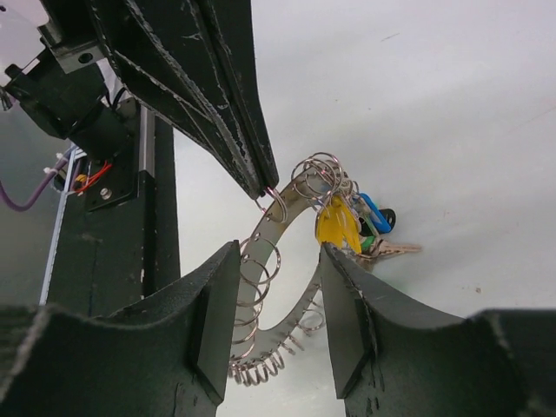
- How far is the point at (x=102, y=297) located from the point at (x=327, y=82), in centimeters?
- 36.1 cm
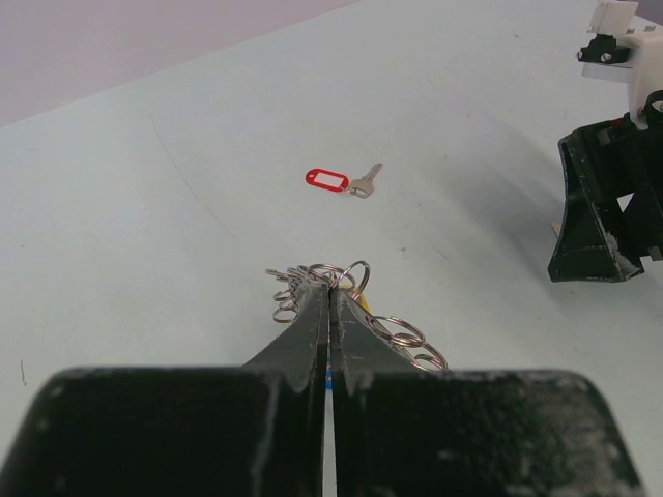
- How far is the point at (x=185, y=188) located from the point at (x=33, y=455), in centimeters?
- 44.2 cm
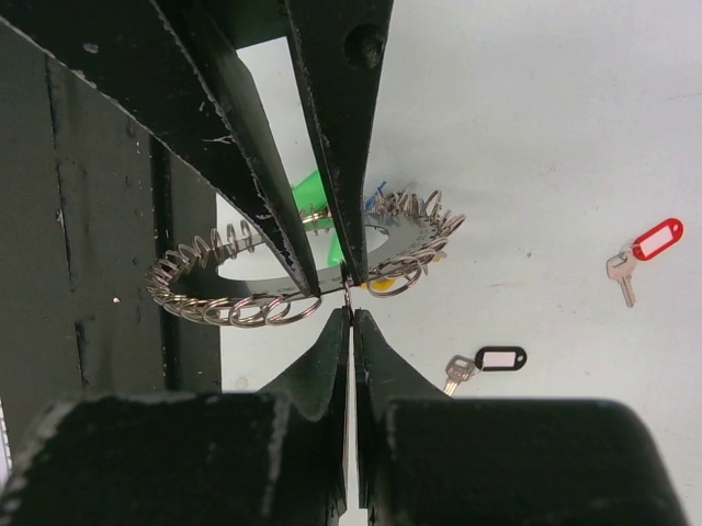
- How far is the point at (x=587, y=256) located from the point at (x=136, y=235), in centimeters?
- 35.9 cm
